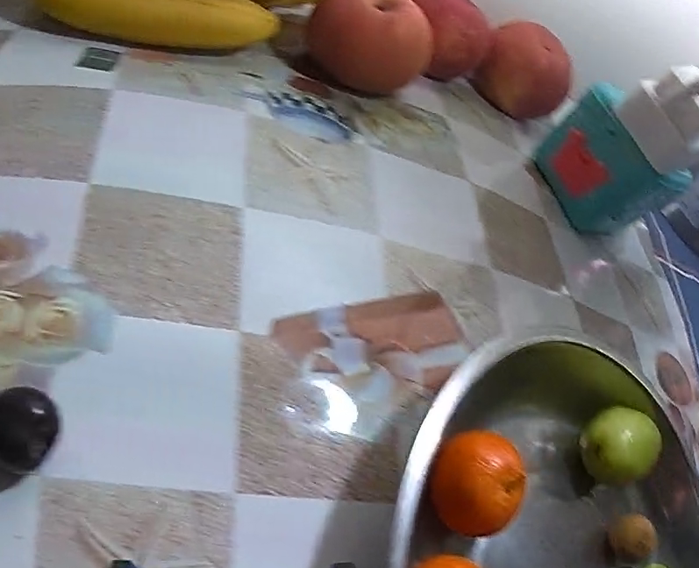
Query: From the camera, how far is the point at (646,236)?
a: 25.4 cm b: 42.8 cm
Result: b
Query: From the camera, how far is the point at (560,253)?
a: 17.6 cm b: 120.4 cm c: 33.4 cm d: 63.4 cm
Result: c
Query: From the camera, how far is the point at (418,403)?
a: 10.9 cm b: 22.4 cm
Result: b
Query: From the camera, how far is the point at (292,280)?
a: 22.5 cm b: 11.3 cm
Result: a
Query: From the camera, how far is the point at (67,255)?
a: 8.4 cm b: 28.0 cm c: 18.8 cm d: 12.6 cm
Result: c
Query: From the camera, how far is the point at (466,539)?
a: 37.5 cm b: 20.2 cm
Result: b
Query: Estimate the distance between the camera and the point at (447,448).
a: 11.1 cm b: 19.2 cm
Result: b
